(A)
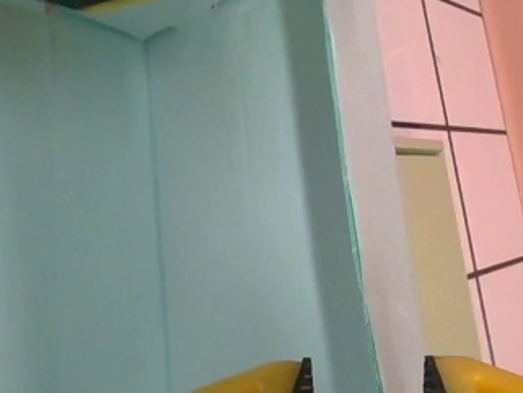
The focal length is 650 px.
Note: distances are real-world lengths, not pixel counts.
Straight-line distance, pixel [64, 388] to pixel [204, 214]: 7.0 centimetres.
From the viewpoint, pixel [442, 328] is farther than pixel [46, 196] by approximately 7.8 centimetres.
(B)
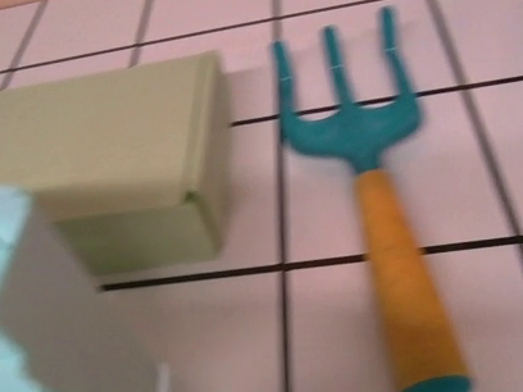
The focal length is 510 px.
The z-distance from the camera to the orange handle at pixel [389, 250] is 19.2 centimetres.
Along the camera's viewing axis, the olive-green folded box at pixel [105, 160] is 23.2 centimetres out.
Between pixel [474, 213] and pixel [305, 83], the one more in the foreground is pixel [474, 213].
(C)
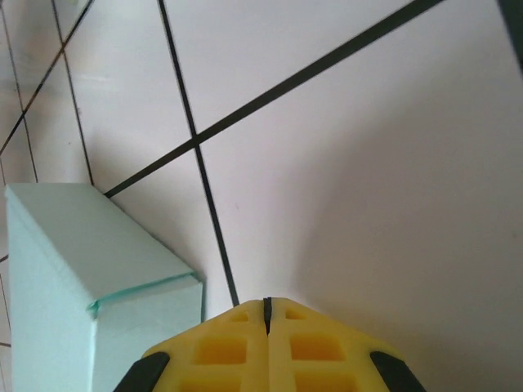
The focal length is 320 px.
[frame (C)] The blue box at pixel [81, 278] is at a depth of 10.8 centimetres.
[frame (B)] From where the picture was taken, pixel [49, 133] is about 25.4 centimetres away.
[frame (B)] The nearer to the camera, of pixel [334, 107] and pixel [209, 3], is pixel [334, 107].
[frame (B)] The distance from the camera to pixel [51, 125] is 25.8 centimetres.
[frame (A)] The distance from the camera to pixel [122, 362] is 22.9 centimetres.
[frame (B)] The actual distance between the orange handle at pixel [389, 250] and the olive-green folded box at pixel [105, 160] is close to 13.1 centimetres.
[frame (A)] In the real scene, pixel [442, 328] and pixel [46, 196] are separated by 18.4 centimetres, point to point.
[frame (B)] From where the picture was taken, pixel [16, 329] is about 11.9 centimetres away.
